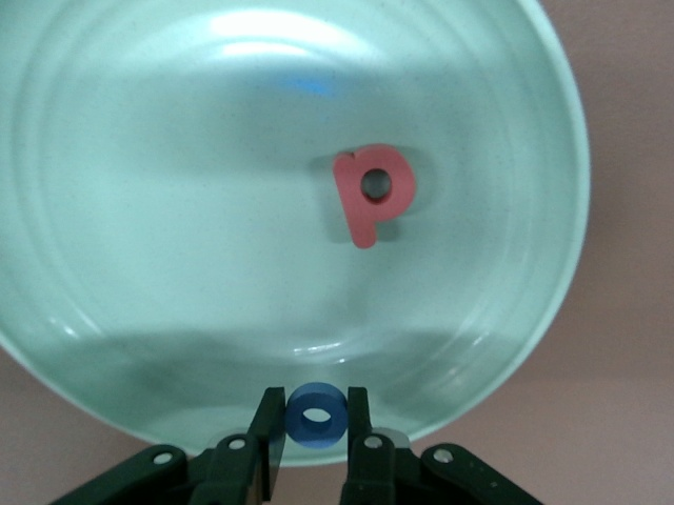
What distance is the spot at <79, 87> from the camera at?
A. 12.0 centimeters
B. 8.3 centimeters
A.
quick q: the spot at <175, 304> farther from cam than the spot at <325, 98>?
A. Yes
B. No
A.
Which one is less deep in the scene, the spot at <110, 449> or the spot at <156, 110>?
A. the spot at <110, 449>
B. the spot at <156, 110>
B.
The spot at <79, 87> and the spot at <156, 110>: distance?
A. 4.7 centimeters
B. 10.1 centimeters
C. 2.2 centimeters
C.
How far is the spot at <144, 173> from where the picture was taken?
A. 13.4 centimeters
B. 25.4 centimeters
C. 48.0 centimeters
A.
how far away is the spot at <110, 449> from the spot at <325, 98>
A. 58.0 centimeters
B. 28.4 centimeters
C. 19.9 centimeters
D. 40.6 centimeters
C.
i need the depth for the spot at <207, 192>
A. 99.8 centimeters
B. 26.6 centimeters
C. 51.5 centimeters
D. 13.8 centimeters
D.
